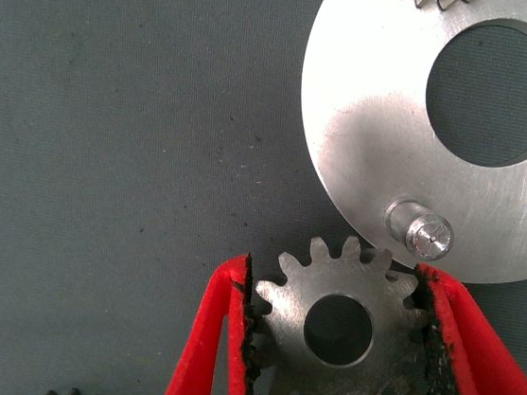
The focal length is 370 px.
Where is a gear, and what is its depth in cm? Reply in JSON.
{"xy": [343, 372], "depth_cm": 7.8}
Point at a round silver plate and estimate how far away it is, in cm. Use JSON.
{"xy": [520, 216], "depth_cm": 13.7}
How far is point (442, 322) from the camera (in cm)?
7.3
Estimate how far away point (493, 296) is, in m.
0.146
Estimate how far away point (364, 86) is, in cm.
13.1
